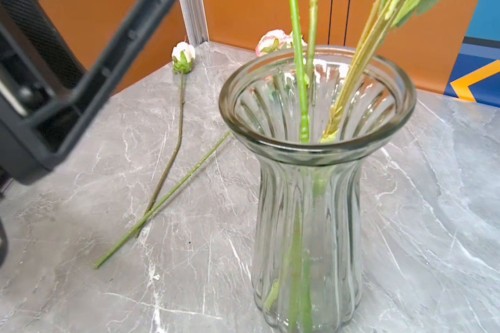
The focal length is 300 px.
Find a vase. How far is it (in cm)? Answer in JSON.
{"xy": [306, 264], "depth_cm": 20.3}
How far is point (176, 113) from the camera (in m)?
0.57
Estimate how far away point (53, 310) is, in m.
0.33
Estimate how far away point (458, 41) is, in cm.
50.0
